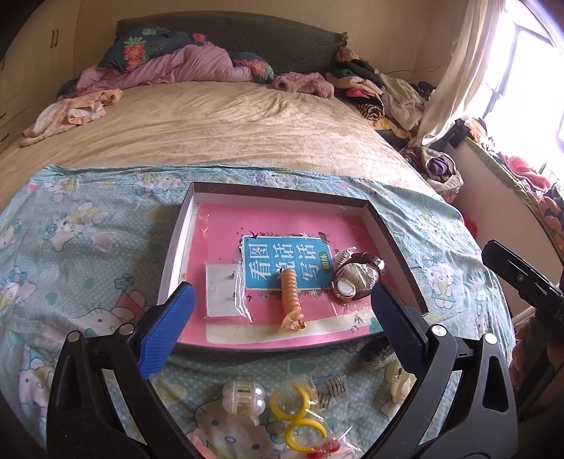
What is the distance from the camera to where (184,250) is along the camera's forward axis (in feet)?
0.816

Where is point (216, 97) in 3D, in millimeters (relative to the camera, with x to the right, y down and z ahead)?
(-282, -560, 804)

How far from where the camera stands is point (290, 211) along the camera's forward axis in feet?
1.140

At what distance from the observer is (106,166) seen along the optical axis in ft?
1.087

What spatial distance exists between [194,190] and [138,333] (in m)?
0.268

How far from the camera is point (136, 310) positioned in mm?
182

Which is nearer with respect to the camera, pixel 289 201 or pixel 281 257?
pixel 281 257

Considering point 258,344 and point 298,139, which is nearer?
point 258,344

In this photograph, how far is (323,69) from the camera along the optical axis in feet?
5.127

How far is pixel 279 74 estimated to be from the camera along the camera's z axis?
4.348ft

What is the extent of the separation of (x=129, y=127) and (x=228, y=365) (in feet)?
2.123

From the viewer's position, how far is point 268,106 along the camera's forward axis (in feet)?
2.679

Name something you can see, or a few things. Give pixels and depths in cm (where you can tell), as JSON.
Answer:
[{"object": "white earring card", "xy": [226, 293], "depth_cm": 21.1}, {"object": "white hair clip", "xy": [243, 395], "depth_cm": 13.1}, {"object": "red-strapped watch", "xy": [356, 279], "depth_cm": 25.9}, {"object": "orange coiled bracelet", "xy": [291, 300]}]

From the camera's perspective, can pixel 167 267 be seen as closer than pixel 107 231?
Yes

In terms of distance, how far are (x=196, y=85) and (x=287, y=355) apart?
4.160ft

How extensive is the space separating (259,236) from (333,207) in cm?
14.5

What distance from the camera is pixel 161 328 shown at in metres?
0.069

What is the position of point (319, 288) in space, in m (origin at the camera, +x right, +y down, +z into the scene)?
(0.046, 0.078, 0.255)
